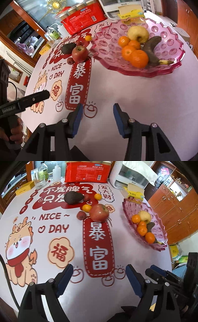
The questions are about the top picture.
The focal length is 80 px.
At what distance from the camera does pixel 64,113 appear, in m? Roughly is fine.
Its depth is about 0.23 m.
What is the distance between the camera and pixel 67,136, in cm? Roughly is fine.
It's 6 cm away.
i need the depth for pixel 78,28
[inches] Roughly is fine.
Estimated at 18 in.
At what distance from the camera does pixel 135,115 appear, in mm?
Its depth is about 154 mm.
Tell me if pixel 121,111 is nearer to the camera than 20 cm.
yes
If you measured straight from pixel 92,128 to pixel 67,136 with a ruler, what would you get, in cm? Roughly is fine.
It's about 14 cm.
